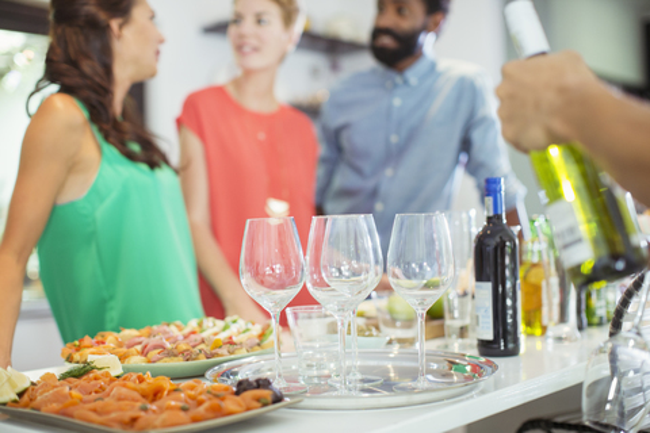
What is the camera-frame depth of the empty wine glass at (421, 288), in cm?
85.3
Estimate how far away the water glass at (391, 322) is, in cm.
124.9
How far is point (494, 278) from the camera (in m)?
1.069
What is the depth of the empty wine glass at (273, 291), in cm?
84.0
